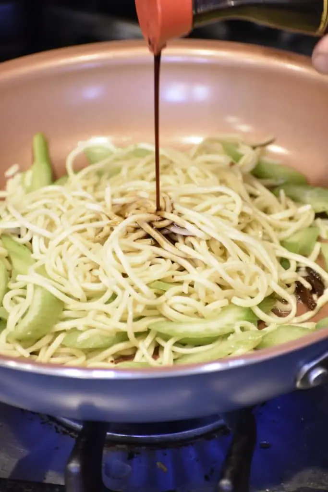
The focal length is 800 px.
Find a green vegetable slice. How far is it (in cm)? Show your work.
Pixel: (207, 325)
Edges: (150, 328), (255, 315)
Apparent size = √((255 - 150)² + (328 - 315)²) = 106 px
Physical size ≈ 7.2 cm
Distance from the camera = focal length × physical size / apparent size = 800 × 7.2 / 106 = 54.3 cm
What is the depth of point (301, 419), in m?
0.535
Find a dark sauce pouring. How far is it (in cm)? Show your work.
Pixel: (157, 123)
Edges: (157, 54), (157, 210)
Apparent size = 210 - 54 = 156 px
Physical size ≈ 11.4 cm
Distance from the camera = focal length × physical size / apparent size = 800 × 11.4 / 156 = 58.5 cm
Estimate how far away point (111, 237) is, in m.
0.593
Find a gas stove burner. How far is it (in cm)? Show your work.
Pixel: (155, 430)
Edges: (57, 421), (227, 430)
Apparent size = √((227 - 57)² + (430 - 421)²) = 170 px
Physical size ≈ 11.3 cm
Distance from the camera = focal length × physical size / apparent size = 800 × 11.3 / 170 = 53.2 cm
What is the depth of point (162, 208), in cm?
61.9
